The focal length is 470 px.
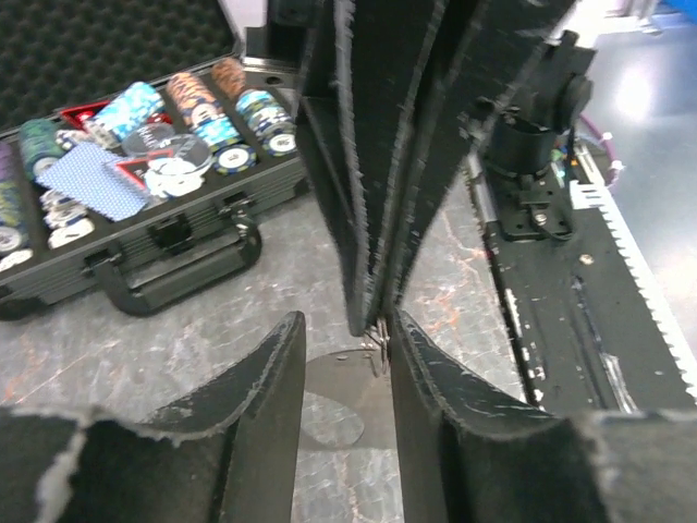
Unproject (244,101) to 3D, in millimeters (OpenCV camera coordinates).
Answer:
(-107, -164, 485)

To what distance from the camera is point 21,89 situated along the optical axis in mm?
508

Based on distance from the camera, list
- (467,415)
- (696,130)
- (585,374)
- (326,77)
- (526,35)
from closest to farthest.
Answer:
(467,415)
(526,35)
(326,77)
(585,374)
(696,130)

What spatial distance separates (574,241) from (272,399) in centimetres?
41.1

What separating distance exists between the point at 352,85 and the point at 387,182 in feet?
0.090

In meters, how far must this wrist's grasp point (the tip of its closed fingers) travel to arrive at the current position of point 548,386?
0.264

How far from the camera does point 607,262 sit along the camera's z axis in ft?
1.360

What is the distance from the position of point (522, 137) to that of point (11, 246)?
1.518 ft

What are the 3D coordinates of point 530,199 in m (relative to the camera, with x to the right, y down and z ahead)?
(0.174, -0.059, 0.448)

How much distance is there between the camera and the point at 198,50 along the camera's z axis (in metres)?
0.552

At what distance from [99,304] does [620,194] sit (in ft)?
1.651

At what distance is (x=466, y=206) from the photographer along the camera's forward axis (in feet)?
1.533

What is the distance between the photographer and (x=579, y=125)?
1.724 ft

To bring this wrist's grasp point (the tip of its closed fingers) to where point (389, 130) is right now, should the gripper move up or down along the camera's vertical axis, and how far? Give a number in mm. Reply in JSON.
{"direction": "up", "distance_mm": 51}

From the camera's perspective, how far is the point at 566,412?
0.341 meters

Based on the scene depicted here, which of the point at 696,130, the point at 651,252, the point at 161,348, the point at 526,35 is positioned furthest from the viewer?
the point at 696,130

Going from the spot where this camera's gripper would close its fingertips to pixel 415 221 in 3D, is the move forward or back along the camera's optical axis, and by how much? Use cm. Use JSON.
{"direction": "back", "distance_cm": 1.8}

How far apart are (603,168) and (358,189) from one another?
45.3 centimetres

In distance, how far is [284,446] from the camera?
3.99 inches

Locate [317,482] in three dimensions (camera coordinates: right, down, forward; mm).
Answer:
(-21, 152, 323)

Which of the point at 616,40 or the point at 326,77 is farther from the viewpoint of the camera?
the point at 616,40

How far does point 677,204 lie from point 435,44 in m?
0.458

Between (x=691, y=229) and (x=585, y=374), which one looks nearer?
(x=585, y=374)

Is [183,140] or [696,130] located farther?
[696,130]

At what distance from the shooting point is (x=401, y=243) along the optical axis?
0.134 metres

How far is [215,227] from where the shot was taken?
0.430 metres

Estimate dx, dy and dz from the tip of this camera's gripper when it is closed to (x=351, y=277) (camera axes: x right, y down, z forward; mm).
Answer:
(2, -14, 4)
